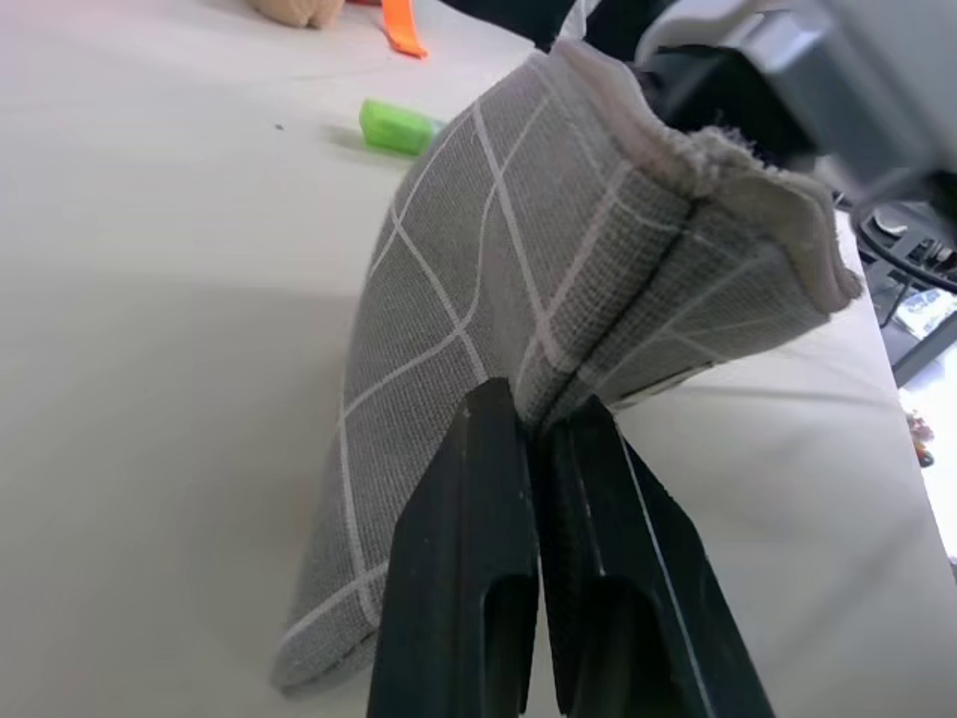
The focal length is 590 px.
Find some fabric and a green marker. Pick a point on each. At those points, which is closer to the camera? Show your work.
Fabric: at (576, 250), depth ≈ 6.7 cm
Green marker: at (394, 127), depth ≈ 30.7 cm
Compare the depths: 6.7 < 30.7
Closer: fabric
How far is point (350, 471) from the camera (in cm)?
11.9
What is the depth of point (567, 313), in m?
0.07
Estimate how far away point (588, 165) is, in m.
0.07
